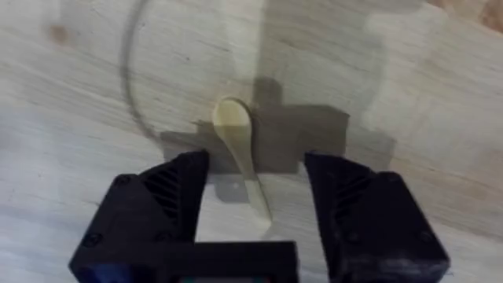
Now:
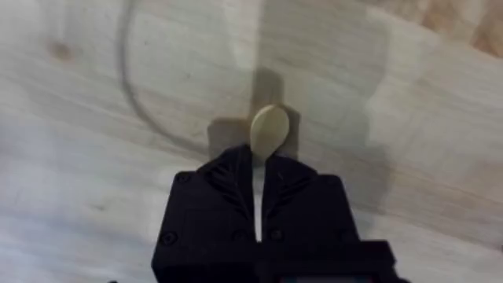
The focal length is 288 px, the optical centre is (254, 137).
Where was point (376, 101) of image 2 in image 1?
[382, 84]
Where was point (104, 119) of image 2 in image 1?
[101, 106]
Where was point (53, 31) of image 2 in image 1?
[49, 12]
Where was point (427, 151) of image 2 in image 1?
[436, 137]
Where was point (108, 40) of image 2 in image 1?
[105, 22]
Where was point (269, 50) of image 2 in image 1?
[271, 30]
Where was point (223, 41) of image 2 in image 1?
[223, 21]
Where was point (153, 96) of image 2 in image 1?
[152, 81]
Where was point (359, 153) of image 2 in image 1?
[365, 140]
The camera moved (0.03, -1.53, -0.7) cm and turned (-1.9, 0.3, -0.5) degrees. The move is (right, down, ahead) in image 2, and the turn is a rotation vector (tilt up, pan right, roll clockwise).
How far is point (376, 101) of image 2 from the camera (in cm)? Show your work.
Match in image 1: (382, 84)
Lens distortion: small
With the camera's turn undone = (382, 84) rotated by (1.9, -0.3, 0.5) degrees = (382, 75)
Shift in y = 75 − 101 = -26 px
Pixels from centre = 75 − 137 = -62 px
Depth = (focal length × move down − pixels from centre × move ahead) / shift = (288 × (-1.53) − (-62) × (-0.7)) / (-26) = (-440.64 − 43.4) / (-26) = -484.04 / (-26) = 18.6 cm
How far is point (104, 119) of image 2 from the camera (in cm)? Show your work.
Match in image 1: (101, 106)
Lens distortion: small
With the camera's turn undone = (101, 106) rotated by (1.9, -0.3, 0.5) degrees = (99, 95)
Shift in y = 95 − 119 = -24 px
Pixels from centre = 95 − 137 = -42 px
Depth = (focal length × move down − pixels from centre × move ahead) / shift = (288 × (-1.53) − (-42) × (-0.7)) / (-24) = (-440.64 − 29.4) / (-24) = -470.04 / (-24) = 19.6 cm
